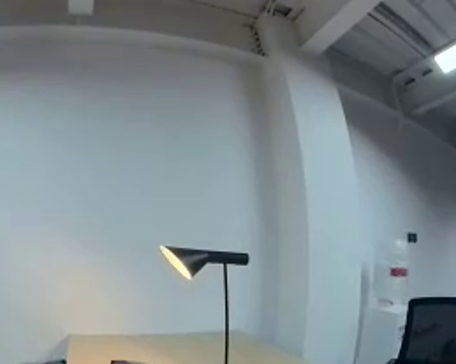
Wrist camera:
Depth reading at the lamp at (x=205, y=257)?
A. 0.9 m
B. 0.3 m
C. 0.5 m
A
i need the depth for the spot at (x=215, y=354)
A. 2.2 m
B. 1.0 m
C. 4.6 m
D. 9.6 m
B
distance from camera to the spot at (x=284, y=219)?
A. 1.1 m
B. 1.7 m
B
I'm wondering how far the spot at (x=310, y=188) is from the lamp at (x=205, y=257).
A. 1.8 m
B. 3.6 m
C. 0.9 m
C
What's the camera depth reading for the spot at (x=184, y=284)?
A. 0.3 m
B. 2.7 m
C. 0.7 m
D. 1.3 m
D
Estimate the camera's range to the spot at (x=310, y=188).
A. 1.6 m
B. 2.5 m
A
